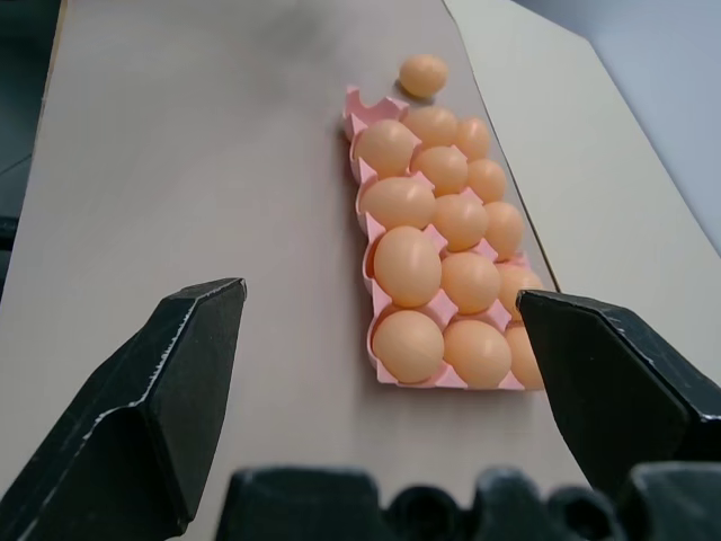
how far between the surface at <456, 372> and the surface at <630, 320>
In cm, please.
Estimated: 18.0 cm.

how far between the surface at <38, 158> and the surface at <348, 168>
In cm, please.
Estimated: 18.3 cm.

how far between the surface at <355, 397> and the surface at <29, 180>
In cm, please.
Estimated: 19.0 cm.

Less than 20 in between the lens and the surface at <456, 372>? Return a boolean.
true

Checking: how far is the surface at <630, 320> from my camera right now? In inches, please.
Approximately 2.8 in.

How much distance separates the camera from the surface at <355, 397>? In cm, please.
It's roughly 23.4 cm from the lens.

